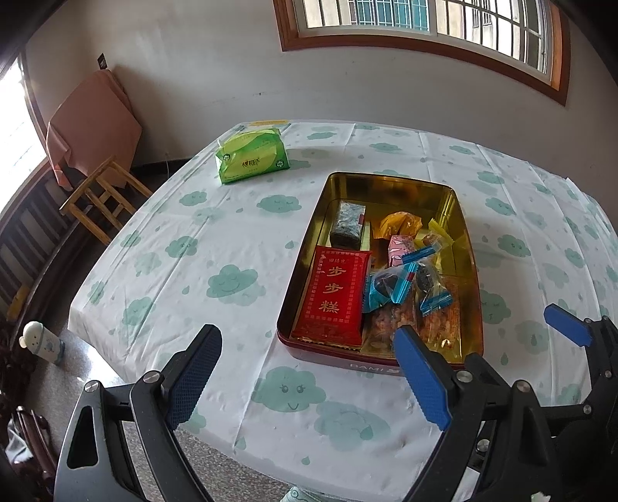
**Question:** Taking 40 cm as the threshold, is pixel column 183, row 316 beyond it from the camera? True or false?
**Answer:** false

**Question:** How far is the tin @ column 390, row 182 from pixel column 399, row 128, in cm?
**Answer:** 34.7 cm

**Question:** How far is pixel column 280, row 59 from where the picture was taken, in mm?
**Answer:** 930 mm

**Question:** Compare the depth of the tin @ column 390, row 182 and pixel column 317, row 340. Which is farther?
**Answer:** the tin @ column 390, row 182

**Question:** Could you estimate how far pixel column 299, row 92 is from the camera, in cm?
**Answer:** 107.3 cm

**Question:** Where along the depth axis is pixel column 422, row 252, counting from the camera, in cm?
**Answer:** 21.3 cm

